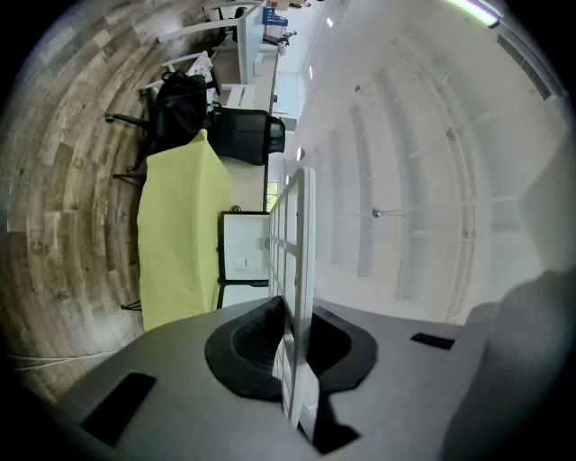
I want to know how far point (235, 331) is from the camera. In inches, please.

2.3 in

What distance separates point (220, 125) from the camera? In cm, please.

81.9 cm

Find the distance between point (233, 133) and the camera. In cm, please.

88.3 cm

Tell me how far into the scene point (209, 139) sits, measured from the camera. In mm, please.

824 mm

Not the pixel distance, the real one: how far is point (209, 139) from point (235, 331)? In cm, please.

120.2 cm

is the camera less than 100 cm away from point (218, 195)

Yes

